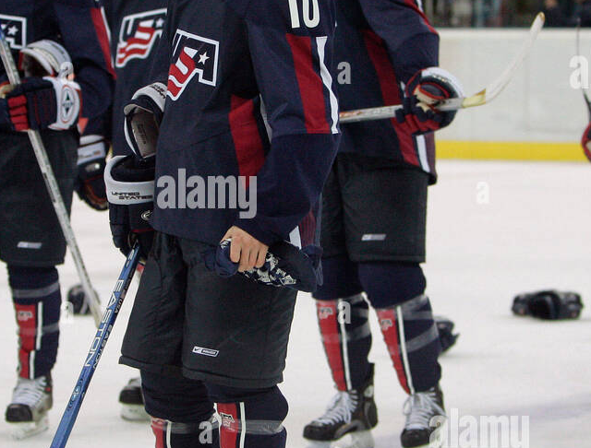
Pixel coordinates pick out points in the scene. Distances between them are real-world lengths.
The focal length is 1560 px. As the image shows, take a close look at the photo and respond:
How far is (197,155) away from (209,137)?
0.13ft

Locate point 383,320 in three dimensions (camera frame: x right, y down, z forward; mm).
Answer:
(228, 250, 4065)

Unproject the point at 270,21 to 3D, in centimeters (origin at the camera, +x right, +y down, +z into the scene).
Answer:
(-4, -35, 268)

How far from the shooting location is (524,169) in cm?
1227

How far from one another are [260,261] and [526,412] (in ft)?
6.85

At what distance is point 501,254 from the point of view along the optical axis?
7820 mm

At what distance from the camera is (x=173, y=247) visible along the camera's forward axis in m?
2.83

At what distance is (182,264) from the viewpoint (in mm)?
2834

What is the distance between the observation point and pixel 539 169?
1228 cm

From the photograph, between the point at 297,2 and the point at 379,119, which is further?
the point at 379,119

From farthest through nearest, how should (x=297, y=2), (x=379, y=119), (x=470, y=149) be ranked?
(x=470, y=149) > (x=379, y=119) > (x=297, y=2)

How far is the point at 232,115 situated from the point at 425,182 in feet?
4.69

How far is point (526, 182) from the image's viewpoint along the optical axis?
37.0 feet

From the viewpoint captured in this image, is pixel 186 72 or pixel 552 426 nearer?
pixel 186 72

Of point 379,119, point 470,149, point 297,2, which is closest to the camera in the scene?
point 297,2

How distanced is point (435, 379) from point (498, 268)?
3340 mm

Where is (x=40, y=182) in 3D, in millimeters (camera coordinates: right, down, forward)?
(-692, -112, 4203)

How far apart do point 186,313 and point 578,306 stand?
3593 millimetres

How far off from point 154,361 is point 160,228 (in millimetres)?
243

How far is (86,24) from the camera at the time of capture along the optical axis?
4221 mm

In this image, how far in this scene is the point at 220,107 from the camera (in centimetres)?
277

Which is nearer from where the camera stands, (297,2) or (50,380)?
(297,2)

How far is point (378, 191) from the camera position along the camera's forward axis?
4.02m
